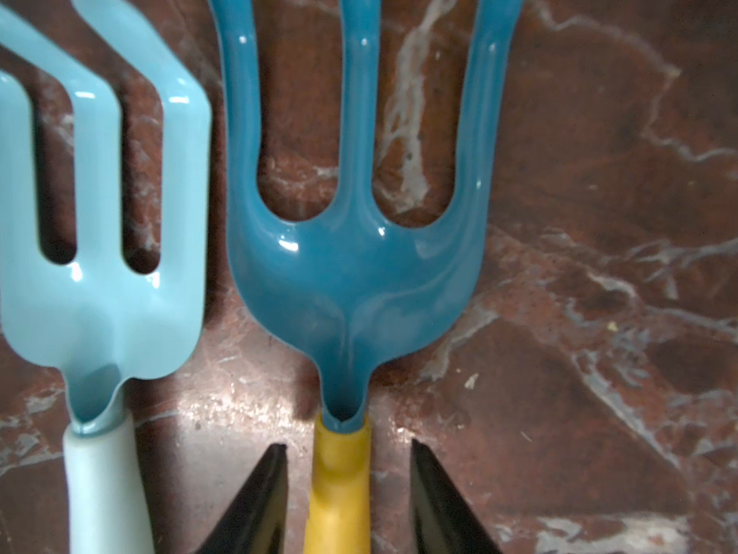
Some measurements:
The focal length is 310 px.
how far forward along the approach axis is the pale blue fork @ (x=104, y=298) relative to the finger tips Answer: 2.1 centimetres
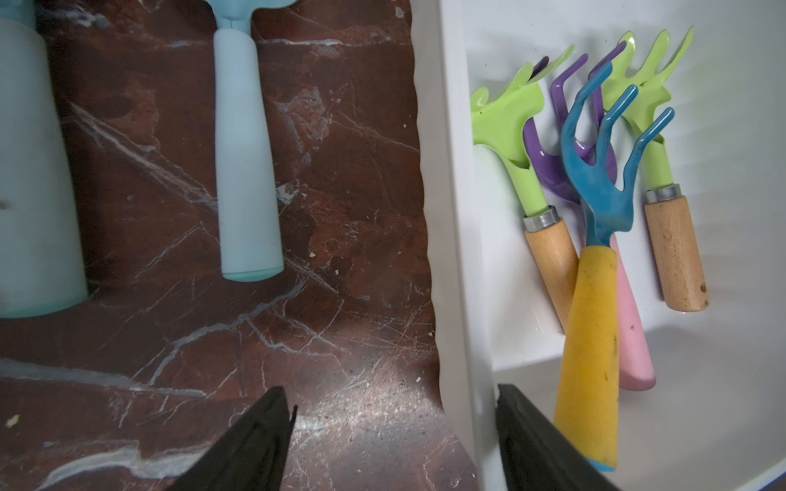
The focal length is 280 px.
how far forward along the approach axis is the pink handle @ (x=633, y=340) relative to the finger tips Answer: 7.1 centimetres
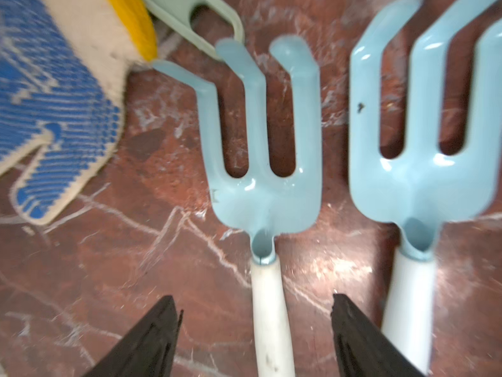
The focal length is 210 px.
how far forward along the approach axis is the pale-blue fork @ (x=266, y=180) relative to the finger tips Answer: 4.0 centimetres
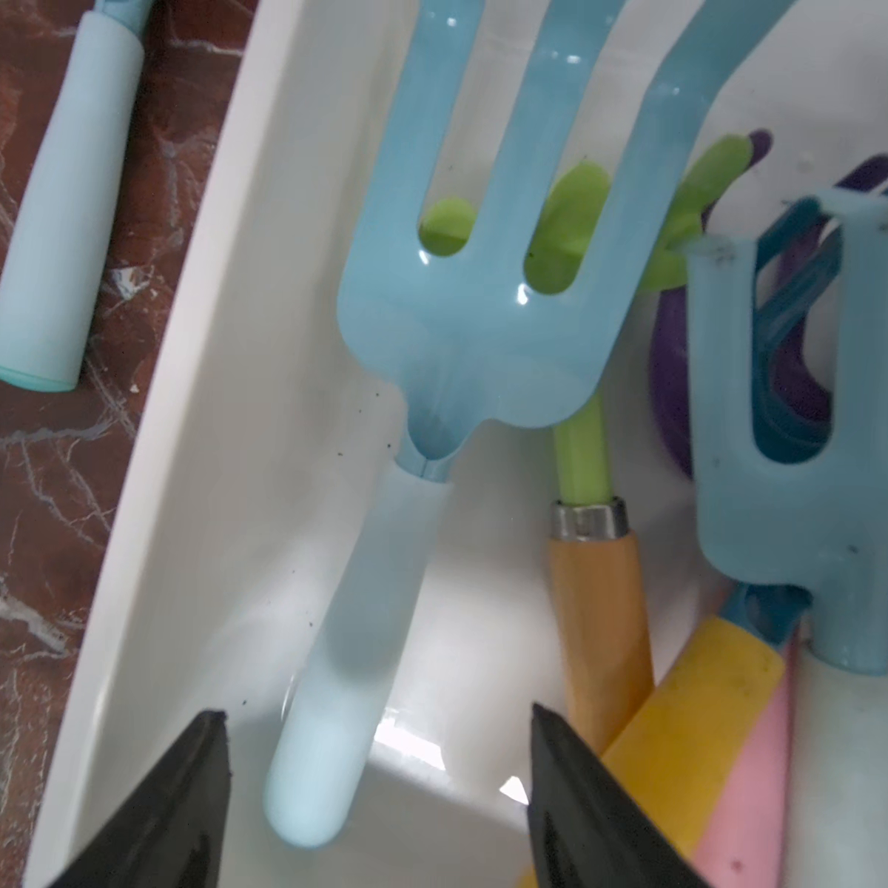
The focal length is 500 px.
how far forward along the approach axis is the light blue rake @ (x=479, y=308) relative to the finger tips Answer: 5.6 centimetres
